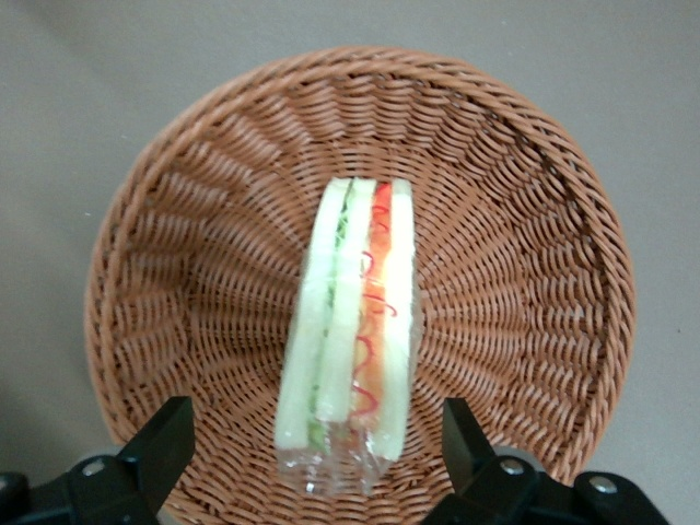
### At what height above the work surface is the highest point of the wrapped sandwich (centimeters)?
Around 13.0 centimetres

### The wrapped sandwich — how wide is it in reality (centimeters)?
Around 5.5 centimetres

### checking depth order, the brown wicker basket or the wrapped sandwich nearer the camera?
The wrapped sandwich

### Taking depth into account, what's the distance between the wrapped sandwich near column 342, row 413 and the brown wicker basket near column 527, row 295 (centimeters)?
Around 16.8 centimetres

